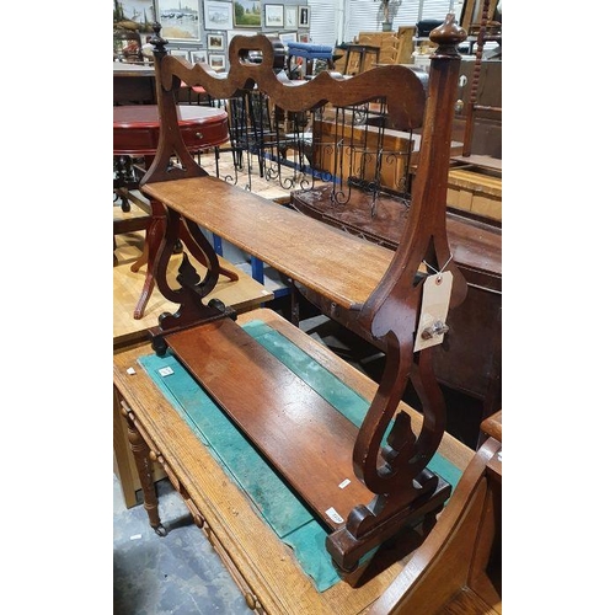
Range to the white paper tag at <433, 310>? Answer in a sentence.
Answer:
The camera is separated from the white paper tag at <433, 310> by 108.6 cm.
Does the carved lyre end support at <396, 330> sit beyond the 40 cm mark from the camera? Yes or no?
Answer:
Yes.
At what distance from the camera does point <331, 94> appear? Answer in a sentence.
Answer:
The scene depth at point <331, 94> is 113.2 cm.
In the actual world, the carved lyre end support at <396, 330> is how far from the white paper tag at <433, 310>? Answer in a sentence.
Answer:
In the real scene, the carved lyre end support at <396, 330> and the white paper tag at <433, 310> are separated by 7.4 cm, point to point.
